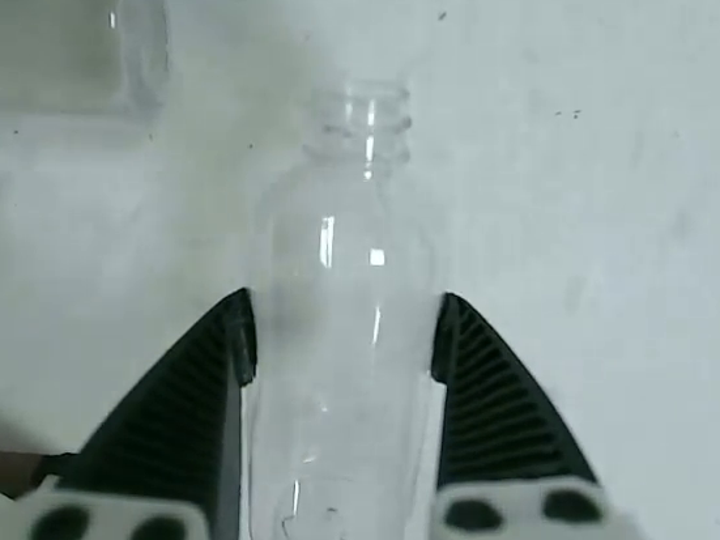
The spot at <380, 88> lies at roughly 6.6 inches from the camera.
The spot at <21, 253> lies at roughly 7.4 inches from the camera.
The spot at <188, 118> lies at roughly 6.7 inches from the camera.
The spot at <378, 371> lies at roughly 6.2 inches from the camera.
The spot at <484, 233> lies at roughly 7.3 inches from the camera.
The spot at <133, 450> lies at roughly 3.4 inches from the camera.
